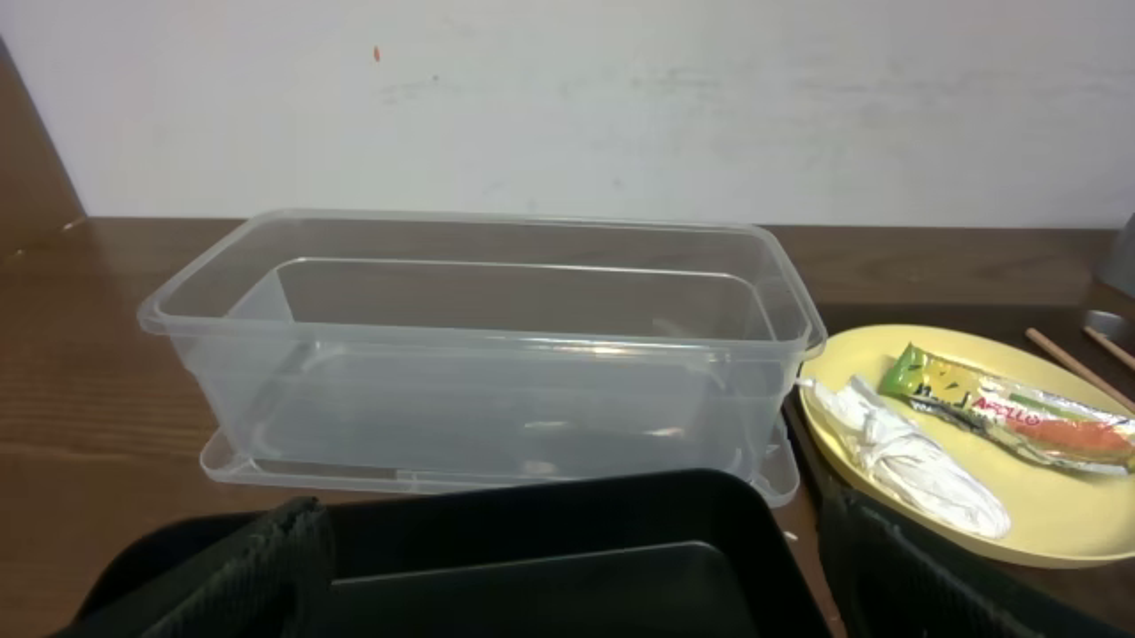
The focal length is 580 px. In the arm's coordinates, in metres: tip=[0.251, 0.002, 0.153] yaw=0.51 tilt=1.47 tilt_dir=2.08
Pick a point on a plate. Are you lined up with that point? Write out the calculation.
Plate: pixel (1033, 504)
Where the gripper would land, going straight down: below the image
Offset right in the image ≈ 0.240 m
Offset up in the image ≈ 0.136 m
Image right, in the arm's axes = (cos(yaw), sin(yaw)) = (cos(0.51), sin(0.51)) = (0.873, 0.488)
Image up, in the arm's axes = (-sin(yaw), cos(yaw)) = (-0.488, 0.873)
Move = offset right · image right + offset up · image up = 0.240 · (0.873, 0.488) + 0.136 · (-0.488, 0.873) = (0.143, 0.236) m
Target = tip + move = (0.251, 0.002) + (0.143, 0.236) = (0.394, 0.238) m
Length of the move = √(0.143² + 0.236²) = 0.276 m
Lined up (within 0.02 m)? 0.276 ≥ 0.02, so no
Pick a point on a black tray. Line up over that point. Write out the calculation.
Black tray: pixel (586, 550)
Where the gripper would land, going straight down: below the image
Offset right in the image ≈ 0.011 m
Offset up in the image ≈ 0.110 m
Image right, in the arm's axes = (cos(yaw), sin(yaw)) = (cos(0.51), sin(0.51)) = (0.873, 0.488)
Image up, in the arm's axes = (-sin(yaw), cos(yaw)) = (-0.488, 0.873)
Move = offset right · image right + offset up · image up = 0.011 · (0.873, 0.488) + 0.110 · (-0.488, 0.873) = (-0.044, 0.101) m
Target = tip + move = (0.251, 0.002) + (-0.044, 0.101) = (0.207, 0.103) m
Length of the move = √((-0.044)² + 0.101²) = 0.110 m
Already lined up (within 0.02 m)? 0.110 ≥ 0.02, so no
